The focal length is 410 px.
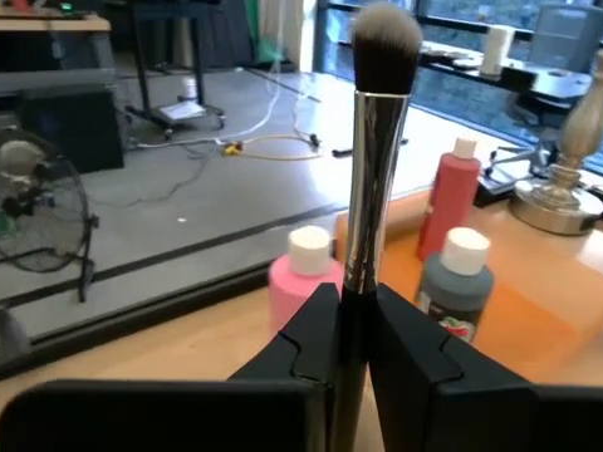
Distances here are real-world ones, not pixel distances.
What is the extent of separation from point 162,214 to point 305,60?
352.8 cm

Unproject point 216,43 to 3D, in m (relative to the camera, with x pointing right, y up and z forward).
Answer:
(-0.963, 2.081, 4.660)

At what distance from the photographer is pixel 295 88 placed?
449.9 cm

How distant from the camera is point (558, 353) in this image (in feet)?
1.312

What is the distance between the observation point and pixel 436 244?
49.8 cm

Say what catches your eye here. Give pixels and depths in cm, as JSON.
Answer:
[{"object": "floor fan", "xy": [25, 206], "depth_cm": 154.9}]

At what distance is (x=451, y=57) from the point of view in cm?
226.9

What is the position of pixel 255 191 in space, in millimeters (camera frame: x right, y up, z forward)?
(-273, 206, 2451)

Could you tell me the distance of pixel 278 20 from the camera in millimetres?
4838

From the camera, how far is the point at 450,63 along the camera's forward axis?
213.2cm

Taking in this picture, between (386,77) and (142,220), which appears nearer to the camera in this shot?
(386,77)

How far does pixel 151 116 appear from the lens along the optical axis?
3096mm

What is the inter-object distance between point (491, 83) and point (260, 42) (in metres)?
3.780

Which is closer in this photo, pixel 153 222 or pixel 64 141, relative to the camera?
pixel 153 222

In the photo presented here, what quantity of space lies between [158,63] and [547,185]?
3.990 meters

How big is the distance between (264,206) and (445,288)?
6.783 feet

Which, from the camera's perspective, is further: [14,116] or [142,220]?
[14,116]

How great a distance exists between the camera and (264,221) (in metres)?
2.164
